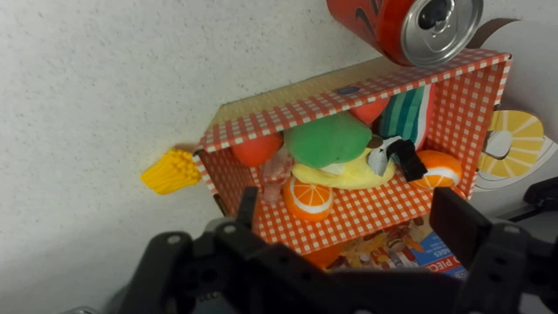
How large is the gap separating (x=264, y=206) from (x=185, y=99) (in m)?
0.157

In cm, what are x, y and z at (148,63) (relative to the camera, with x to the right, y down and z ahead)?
(-11.6, -8.2, 28.0)

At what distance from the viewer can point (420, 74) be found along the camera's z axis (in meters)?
0.253

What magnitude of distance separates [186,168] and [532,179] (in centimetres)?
55.8

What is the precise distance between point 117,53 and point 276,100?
0.139 meters

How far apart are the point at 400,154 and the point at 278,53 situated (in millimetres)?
161

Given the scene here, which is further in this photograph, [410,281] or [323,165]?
[323,165]

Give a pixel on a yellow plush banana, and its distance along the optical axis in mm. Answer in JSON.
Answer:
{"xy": [349, 174], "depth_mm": 341}

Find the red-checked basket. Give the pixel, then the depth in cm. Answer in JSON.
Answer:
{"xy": [473, 105], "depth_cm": 29.7}

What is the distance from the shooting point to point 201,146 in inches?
9.50

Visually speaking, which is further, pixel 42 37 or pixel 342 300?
pixel 42 37

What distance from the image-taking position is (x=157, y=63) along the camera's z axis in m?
0.282

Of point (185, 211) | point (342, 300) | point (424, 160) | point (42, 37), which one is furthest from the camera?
point (185, 211)

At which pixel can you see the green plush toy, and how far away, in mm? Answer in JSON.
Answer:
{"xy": [327, 139], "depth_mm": 290}

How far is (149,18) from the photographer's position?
0.259 m

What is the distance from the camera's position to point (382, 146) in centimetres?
33.4

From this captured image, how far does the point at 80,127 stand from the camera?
299 mm

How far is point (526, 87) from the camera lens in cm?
33.5

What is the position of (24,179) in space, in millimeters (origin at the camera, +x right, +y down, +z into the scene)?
(-253, 22, 317)

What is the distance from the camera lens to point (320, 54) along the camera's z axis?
315 millimetres
